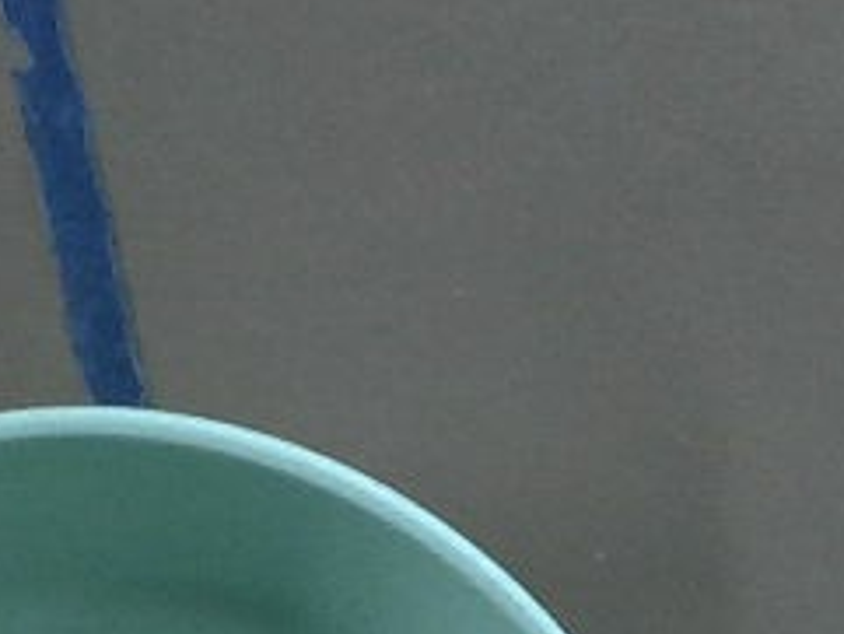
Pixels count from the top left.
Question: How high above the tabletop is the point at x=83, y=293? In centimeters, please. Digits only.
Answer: 0.0

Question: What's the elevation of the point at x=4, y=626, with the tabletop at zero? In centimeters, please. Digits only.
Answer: 1.9

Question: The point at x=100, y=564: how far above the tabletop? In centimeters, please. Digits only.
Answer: 2.1

